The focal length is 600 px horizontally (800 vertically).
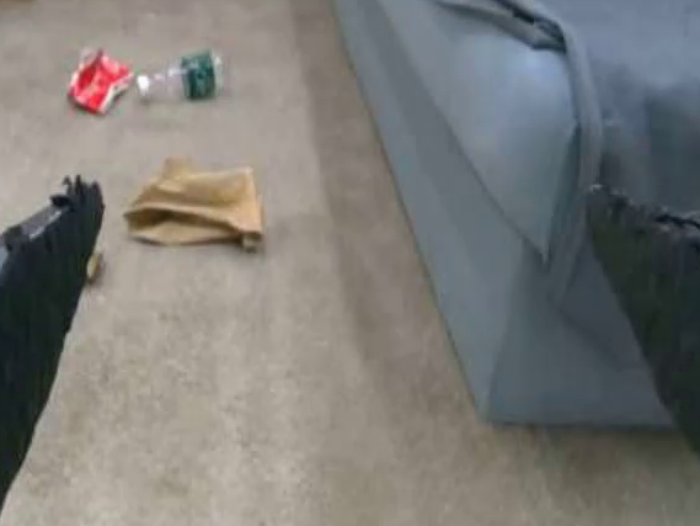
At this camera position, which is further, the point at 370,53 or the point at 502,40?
the point at 370,53

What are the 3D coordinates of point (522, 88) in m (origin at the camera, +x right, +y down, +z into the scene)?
(0.148, -0.114, 0.525)

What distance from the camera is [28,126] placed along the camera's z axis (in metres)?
1.000

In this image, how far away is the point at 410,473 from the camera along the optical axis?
24.17 inches

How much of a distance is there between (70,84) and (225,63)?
357 mm

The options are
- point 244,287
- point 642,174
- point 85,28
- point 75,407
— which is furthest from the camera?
point 85,28

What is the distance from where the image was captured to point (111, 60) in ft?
3.827

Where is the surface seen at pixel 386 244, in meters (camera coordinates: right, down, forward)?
(0.053, -0.021, 0.897)

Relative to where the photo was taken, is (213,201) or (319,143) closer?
(213,201)

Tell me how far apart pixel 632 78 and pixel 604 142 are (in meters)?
0.048

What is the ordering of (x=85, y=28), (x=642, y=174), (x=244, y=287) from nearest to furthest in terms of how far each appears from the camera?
(x=642, y=174) < (x=244, y=287) < (x=85, y=28)

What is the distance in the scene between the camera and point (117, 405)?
24.06 inches

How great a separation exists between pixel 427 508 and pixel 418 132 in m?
0.407

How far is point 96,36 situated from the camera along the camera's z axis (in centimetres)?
134.3

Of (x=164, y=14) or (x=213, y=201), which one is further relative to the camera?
(x=164, y=14)

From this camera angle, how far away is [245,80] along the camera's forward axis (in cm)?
126.3

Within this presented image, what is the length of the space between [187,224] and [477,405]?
0.425 meters

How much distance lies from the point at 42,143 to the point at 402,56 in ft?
2.000

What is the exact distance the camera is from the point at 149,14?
148.6cm

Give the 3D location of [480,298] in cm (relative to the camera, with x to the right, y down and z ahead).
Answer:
(13.9, 2.8, 66.7)

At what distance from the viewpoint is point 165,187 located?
801 mm

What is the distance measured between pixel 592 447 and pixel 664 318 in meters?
0.616

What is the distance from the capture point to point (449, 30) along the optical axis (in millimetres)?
652
